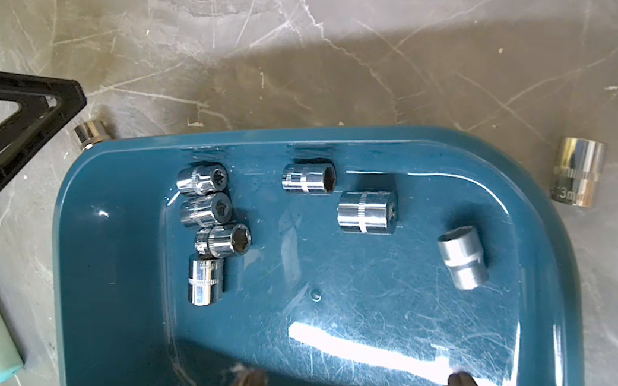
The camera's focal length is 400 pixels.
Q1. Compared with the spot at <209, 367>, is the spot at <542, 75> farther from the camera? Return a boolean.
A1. False

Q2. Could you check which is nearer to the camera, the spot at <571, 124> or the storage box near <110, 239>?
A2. spot at <571, 124>

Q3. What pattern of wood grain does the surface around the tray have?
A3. None; it has a veined, marble-like look

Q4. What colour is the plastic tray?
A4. Dark teal blue

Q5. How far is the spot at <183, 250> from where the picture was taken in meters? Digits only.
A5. 0.267

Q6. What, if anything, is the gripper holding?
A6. The gripper does not appear to be holding anything.

